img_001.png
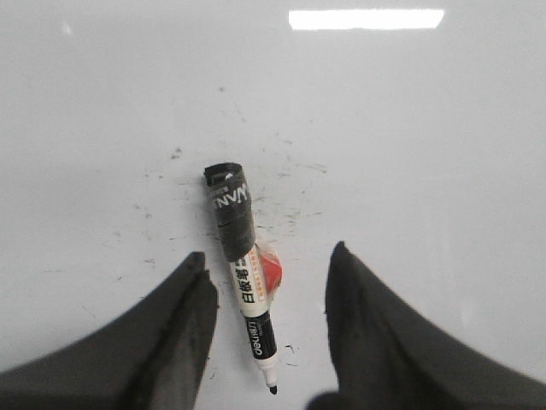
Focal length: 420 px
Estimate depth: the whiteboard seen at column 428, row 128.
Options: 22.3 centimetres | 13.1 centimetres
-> 22.3 centimetres
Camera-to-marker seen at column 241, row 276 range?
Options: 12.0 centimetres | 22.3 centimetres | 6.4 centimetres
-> 22.3 centimetres
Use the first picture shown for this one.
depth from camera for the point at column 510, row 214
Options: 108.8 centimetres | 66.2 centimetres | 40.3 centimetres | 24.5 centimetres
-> 24.5 centimetres
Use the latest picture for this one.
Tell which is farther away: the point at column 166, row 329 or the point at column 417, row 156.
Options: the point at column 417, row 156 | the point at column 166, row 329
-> the point at column 417, row 156
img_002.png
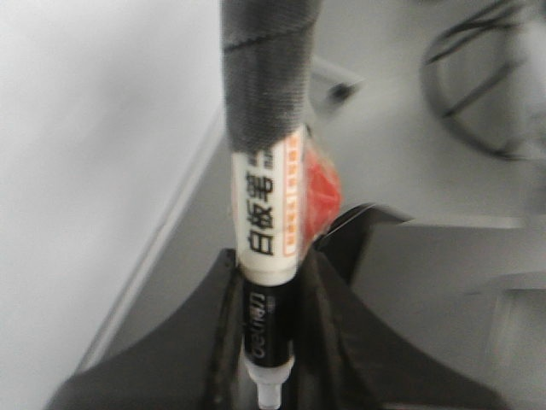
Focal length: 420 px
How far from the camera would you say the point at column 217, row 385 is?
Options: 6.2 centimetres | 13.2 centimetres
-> 6.2 centimetres
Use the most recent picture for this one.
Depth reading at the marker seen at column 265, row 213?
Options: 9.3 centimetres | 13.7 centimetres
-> 9.3 centimetres
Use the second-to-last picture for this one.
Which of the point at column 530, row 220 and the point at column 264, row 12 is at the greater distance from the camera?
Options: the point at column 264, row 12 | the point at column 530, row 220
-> the point at column 530, row 220
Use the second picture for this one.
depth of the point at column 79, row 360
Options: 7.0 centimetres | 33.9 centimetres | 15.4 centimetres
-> 33.9 centimetres
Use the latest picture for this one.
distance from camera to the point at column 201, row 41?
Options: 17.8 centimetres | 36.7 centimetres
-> 36.7 centimetres
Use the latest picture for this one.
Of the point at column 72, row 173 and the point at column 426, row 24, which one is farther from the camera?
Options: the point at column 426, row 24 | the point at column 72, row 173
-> the point at column 426, row 24
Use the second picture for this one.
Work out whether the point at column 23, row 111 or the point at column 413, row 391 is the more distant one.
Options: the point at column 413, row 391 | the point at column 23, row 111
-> the point at column 23, row 111
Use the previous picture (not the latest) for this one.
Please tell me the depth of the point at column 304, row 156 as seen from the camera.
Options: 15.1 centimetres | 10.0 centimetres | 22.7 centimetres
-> 22.7 centimetres
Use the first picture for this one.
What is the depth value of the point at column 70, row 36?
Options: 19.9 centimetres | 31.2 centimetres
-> 19.9 centimetres
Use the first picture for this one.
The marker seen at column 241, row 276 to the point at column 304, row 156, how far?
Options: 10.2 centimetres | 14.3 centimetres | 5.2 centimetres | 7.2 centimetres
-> 7.2 centimetres
